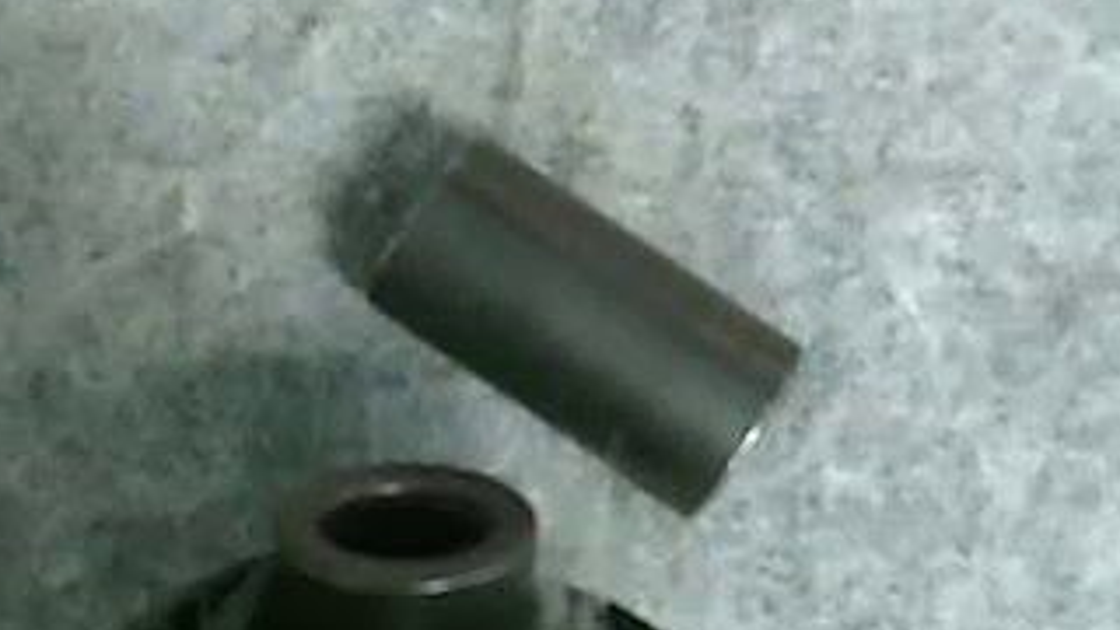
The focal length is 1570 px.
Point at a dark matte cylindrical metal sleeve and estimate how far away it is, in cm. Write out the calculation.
Pixel: (523, 281)
Opposite edges: (414, 211), (751, 437)
Apparent size = sqrt((751 - 414)^2 + (437 - 211)^2) = 406 px
True size ≈ 3.2 cm
Depth = focal length * true size / apparent size = 1570 * 3.2 / 406 = 12.4 cm
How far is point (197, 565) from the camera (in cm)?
13.2
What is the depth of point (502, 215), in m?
0.128
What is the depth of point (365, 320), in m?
0.138
